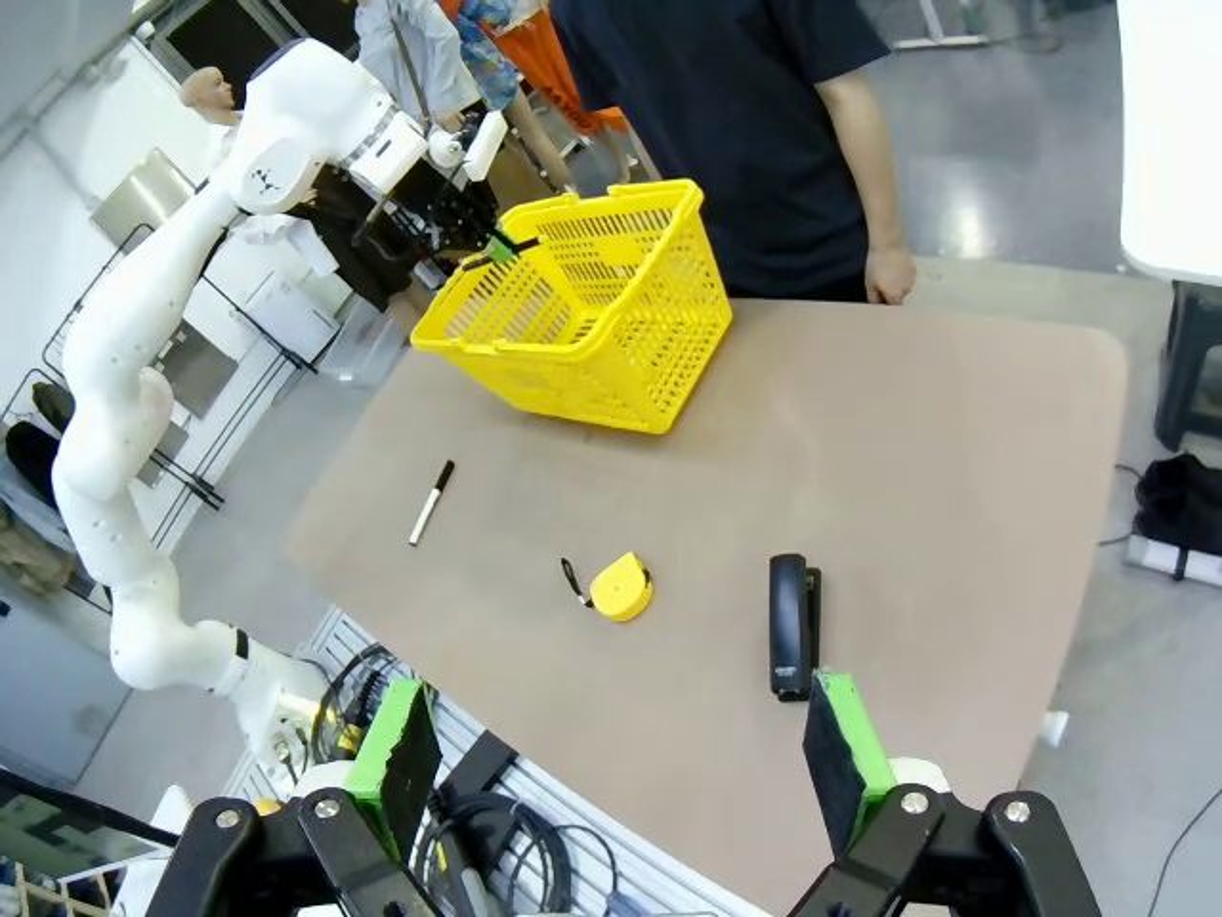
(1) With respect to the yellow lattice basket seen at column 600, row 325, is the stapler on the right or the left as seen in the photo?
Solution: Right
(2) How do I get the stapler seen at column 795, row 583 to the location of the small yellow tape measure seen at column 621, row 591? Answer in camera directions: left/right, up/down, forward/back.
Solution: Left: 138 millimetres / down: 26 millimetres / forward: 129 millimetres
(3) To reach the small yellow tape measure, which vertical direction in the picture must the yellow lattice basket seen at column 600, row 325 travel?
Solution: Down
